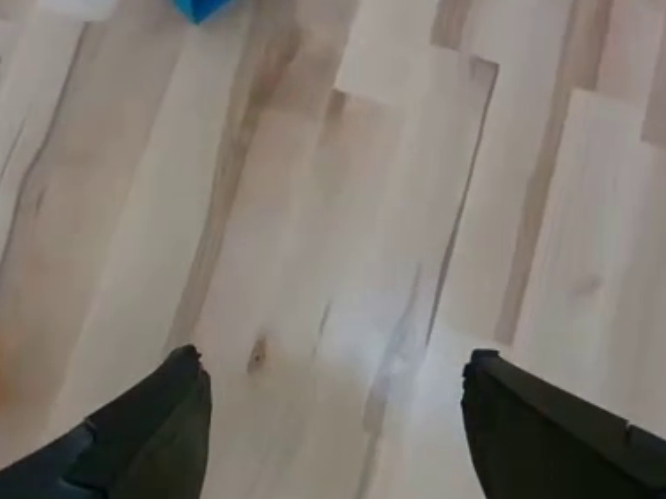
Operator: Pixel (305,333) is how far from the camera?
Robot: 29.9 cm
Operator: How much distance separates the camera from pixel (61,321)?
Robot: 28.6 cm
Operator: Find the distance between pixel (491,108) and the camera.
Robot: 33.4 cm
Operator: What's the depth of pixel (656,110) in this frame?
Robot: 34.5 cm
Operator: Along the viewing direction, how far away is pixel (22,126)?
Robot: 30.2 cm
Operator: Where along the depth axis is pixel (317,399), counting from the camera?
Robot: 29.3 cm
Operator: What's the depth to pixel (185,342)?
Robot: 29.1 cm
